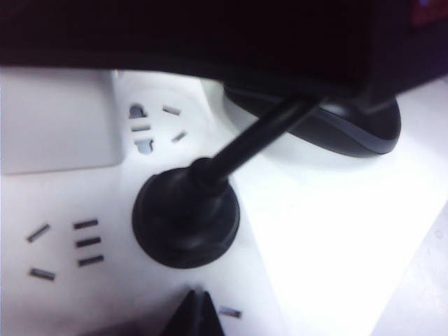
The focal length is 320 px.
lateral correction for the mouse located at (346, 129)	right
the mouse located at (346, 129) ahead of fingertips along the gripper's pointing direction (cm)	8.9
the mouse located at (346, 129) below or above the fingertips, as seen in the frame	above
